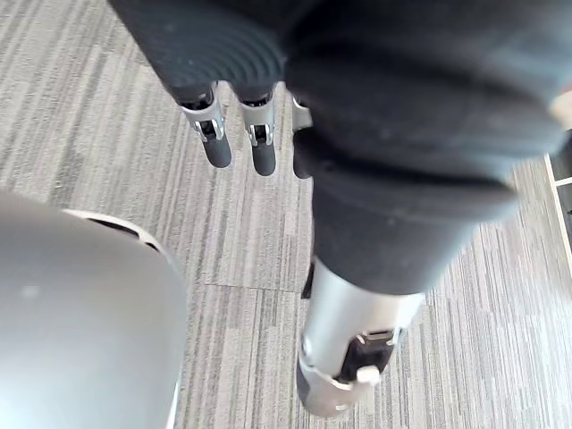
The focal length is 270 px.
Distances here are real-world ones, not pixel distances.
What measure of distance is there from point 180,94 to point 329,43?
0.272 ft

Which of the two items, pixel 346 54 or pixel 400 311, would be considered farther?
pixel 400 311

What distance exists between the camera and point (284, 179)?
818 millimetres

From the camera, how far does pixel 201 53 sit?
64 mm

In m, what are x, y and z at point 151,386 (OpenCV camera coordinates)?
(-0.063, 0.073, 0.121)

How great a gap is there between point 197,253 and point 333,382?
1.907 feet

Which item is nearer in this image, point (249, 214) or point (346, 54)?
point (346, 54)

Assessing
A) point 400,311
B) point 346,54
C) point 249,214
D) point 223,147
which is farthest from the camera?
point 249,214

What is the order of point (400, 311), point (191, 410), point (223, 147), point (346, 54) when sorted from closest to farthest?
point (346, 54), point (400, 311), point (223, 147), point (191, 410)

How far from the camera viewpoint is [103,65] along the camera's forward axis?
582mm

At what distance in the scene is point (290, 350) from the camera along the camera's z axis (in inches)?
27.69

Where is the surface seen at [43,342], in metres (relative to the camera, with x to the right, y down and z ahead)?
(-0.083, 0.040, 0.089)

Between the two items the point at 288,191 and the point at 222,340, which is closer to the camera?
the point at 222,340

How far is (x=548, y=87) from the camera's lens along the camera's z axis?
0.141 ft

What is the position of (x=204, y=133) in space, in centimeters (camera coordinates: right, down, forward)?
(-4.8, -4.8, 14.7)

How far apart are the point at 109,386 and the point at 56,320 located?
0.032m

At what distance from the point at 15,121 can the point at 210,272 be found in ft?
1.446

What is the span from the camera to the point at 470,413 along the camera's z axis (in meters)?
1.165

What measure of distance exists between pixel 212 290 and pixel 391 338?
23.46 inches

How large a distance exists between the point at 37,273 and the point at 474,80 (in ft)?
0.438

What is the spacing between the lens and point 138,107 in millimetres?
608

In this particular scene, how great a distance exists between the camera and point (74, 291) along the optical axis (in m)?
0.101

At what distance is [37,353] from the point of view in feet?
0.285
